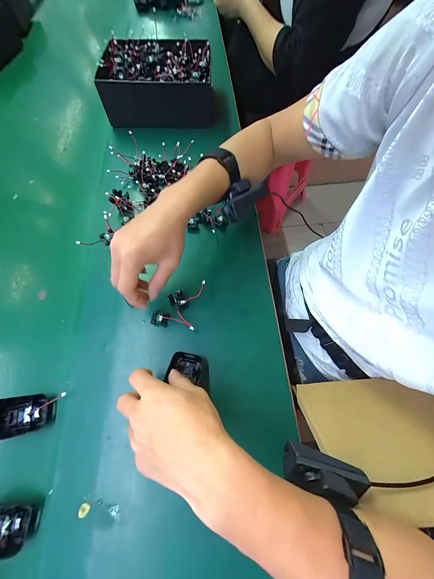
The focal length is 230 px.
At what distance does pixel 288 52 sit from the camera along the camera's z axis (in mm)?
545

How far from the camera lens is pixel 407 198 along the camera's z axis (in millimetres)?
227

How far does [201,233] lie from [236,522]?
0.375 meters

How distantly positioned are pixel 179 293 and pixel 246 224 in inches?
7.14

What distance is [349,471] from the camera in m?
0.204

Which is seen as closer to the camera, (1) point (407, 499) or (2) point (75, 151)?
(1) point (407, 499)

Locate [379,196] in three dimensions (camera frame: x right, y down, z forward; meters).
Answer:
(0.180, -0.103, 0.250)

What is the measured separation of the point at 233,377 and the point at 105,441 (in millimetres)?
180

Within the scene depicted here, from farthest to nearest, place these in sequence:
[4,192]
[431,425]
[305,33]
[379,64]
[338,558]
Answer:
1. [4,192]
2. [305,33]
3. [431,425]
4. [379,64]
5. [338,558]

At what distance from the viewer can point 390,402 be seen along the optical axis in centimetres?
32.3

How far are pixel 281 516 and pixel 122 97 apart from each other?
0.720 m

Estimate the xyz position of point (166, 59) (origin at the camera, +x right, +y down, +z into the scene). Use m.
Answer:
(-0.118, -0.532, 0.523)

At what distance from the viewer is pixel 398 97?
0.204m

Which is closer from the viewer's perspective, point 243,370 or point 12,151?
point 243,370

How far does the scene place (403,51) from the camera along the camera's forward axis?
7.50 inches

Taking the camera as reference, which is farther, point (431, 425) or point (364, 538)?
point (431, 425)

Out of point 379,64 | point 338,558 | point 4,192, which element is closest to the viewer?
point 338,558

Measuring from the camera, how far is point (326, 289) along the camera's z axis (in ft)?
1.245

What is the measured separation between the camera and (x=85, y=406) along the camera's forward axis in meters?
0.297

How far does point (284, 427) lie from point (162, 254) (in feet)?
0.854

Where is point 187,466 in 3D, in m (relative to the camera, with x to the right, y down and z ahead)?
(-0.022, 0.134, 0.171)

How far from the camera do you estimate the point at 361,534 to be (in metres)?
0.160

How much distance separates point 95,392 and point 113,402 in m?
0.029
